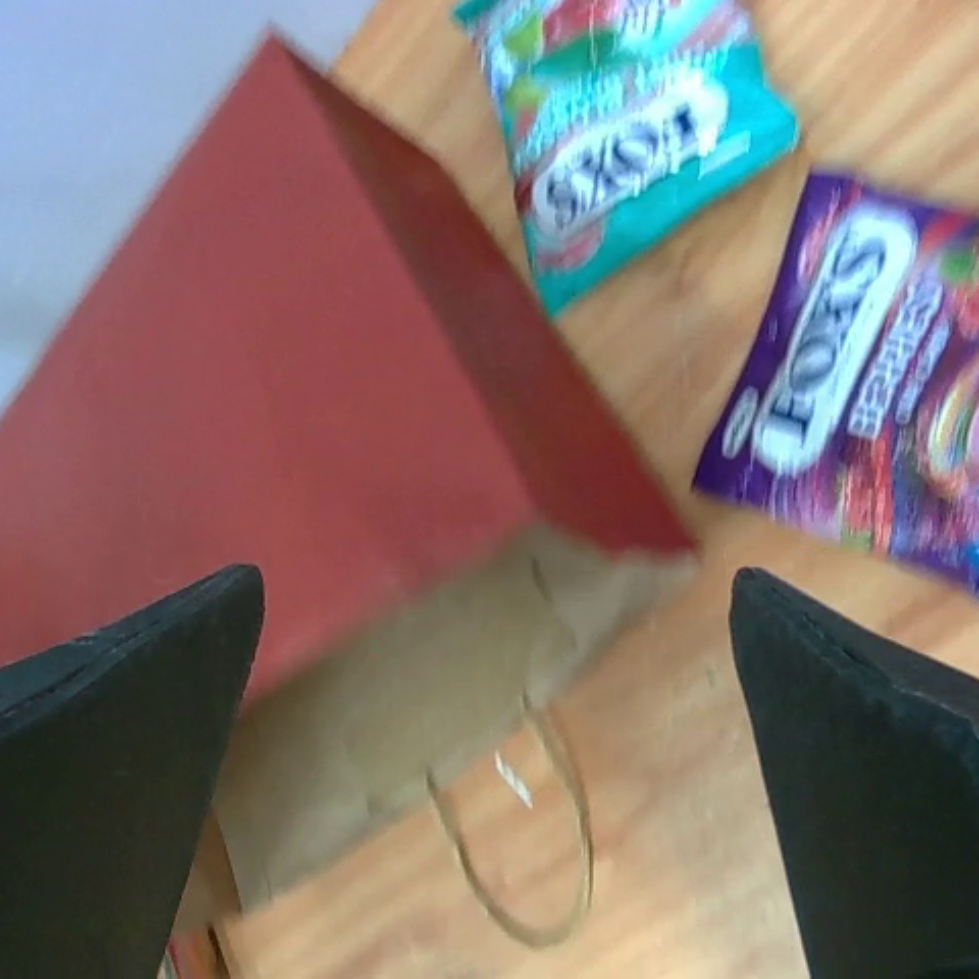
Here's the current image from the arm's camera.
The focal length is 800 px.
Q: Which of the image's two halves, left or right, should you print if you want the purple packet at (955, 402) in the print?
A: right
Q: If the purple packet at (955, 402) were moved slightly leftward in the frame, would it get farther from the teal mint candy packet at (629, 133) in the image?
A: no
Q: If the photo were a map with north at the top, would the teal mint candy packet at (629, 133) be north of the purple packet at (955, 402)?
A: yes
